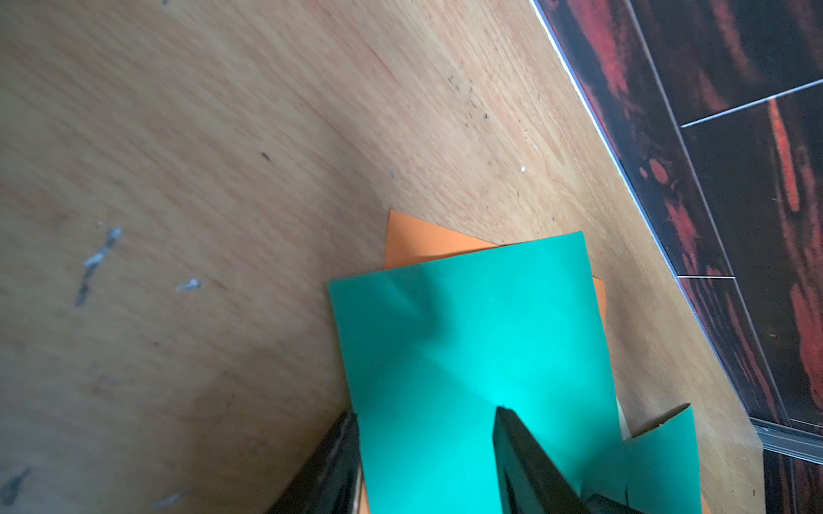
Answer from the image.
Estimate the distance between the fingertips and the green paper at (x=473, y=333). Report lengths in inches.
2.0
